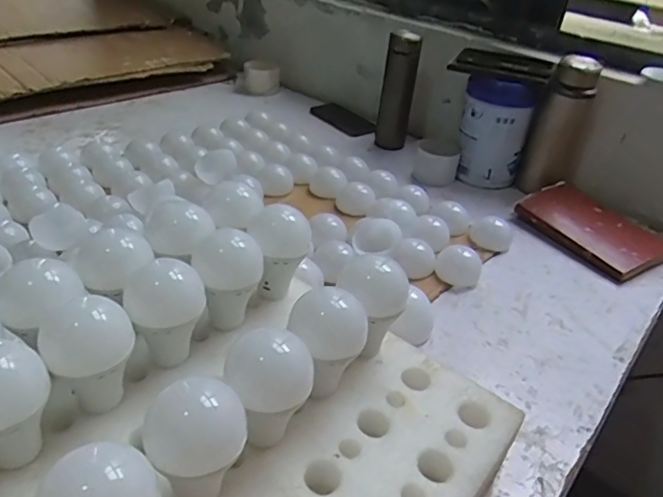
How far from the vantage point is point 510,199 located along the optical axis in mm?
1011

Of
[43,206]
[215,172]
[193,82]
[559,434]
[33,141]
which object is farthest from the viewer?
[193,82]

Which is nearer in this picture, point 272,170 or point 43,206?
point 43,206

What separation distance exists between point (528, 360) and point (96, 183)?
0.68 m

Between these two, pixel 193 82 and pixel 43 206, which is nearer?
pixel 43 206

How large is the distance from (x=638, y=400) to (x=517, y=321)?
545 millimetres

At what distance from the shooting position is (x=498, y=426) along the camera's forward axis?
1.568 ft

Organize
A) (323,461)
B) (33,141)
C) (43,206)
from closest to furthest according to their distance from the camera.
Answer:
(323,461) → (43,206) → (33,141)

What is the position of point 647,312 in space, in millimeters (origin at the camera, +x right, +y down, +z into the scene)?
(434, 88, 760)

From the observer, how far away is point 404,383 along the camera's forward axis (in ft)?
1.70

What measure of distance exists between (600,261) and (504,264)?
149 mm

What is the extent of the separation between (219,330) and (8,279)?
0.611 feet

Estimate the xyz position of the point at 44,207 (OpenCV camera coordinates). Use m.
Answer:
(-0.415, -0.060, 0.799)

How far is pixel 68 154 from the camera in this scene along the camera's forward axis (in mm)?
941

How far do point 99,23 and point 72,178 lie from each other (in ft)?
2.35

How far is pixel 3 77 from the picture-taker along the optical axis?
1121mm

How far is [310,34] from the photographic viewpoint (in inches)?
51.85

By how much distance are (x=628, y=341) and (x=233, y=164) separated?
0.62 meters

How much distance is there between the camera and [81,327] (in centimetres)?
41.2

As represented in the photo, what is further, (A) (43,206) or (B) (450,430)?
(A) (43,206)

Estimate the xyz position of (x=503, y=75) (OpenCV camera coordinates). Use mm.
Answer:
(292, -295, 940)

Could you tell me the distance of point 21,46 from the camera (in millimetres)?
1230

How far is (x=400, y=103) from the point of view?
3.577 ft
